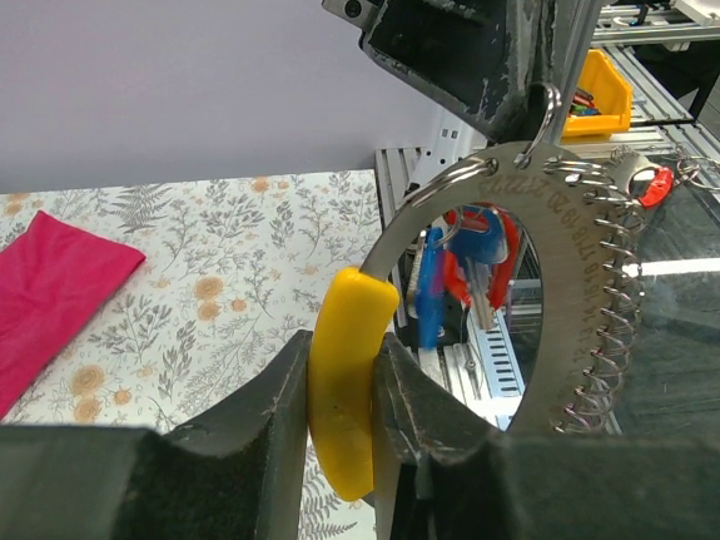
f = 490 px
I'm trying to figure out how much farther back the spot at x=213, y=228 is than the spot at x=512, y=154. Any idea? Answer in metres. 0.624 m
Is the spot at x=283, y=67 out past 0.5 m from the camera? (yes/no) Yes
The spot at x=674, y=345 vs the spot at x=600, y=395: is the first one farther from the camera? (yes/no) Yes
Distance from camera: which is greater, the spot at x=357, y=174 or the spot at x=314, y=387? The spot at x=357, y=174
How far would I have to move to get from the spot at x=357, y=174 to the spot at x=512, y=154 in a straight line? Answer in metres. 0.721 m
What distance separates the spot at x=600, y=395 from the spot at x=314, y=387? Answer in metres. 0.086 m
